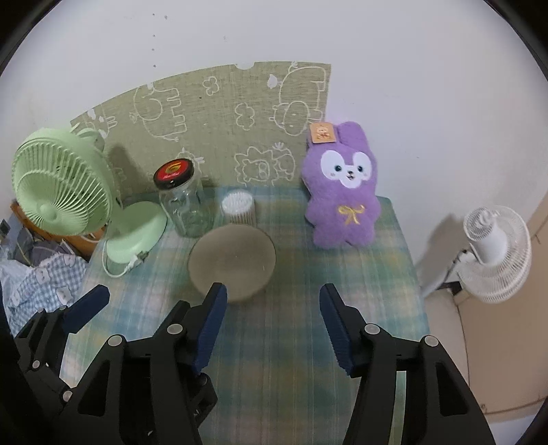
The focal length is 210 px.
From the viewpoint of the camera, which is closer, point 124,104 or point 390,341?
point 390,341

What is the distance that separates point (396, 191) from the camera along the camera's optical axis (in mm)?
442

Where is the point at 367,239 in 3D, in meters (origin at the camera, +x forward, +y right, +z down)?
(0.344, 0.166, 0.008)

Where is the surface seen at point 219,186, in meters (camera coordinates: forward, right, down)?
(0.462, -0.120, -0.109)

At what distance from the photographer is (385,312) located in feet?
0.931

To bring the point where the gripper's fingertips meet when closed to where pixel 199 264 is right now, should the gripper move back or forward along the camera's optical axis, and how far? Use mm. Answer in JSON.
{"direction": "forward", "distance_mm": 158}

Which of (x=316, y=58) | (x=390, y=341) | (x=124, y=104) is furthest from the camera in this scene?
(x=124, y=104)

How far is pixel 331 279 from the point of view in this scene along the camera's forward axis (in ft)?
1.074

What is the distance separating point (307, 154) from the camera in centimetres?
33.3

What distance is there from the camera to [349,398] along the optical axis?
0.208m

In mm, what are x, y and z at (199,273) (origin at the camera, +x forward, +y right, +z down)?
(278, -101, 54)

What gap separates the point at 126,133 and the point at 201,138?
183mm

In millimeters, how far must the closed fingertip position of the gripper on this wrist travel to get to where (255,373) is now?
191

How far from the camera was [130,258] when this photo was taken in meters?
0.353

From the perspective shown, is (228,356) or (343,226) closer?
(228,356)

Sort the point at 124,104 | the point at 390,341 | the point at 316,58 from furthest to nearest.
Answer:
the point at 124,104, the point at 316,58, the point at 390,341

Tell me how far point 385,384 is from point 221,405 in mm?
269

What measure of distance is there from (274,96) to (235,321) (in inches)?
14.42

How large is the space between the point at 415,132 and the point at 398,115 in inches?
2.31

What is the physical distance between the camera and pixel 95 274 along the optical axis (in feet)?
1.105

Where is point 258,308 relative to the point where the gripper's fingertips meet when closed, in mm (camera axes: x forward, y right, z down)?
(173, -22, 74)

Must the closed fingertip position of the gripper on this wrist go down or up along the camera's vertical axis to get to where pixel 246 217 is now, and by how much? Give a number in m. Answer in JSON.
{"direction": "up", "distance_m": 0.065}

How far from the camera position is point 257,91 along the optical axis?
294mm

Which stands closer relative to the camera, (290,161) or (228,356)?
(228,356)

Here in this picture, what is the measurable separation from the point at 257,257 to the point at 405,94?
0.387 meters

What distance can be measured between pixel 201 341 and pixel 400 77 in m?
0.433

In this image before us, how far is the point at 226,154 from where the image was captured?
1.301 ft
